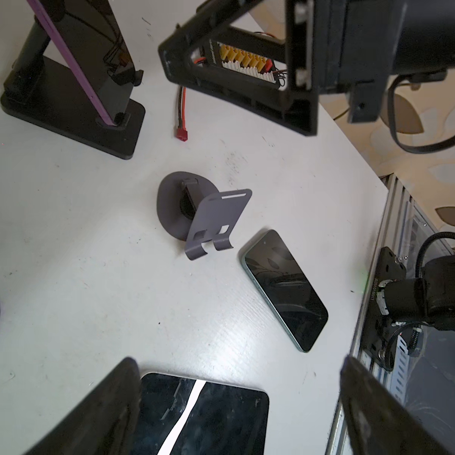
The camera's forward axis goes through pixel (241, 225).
How many m is the phone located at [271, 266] from the camera along each axis? The axes are x right, y down, z forward; give signed x, y, z.

(0.038, 0.048, 0.331)

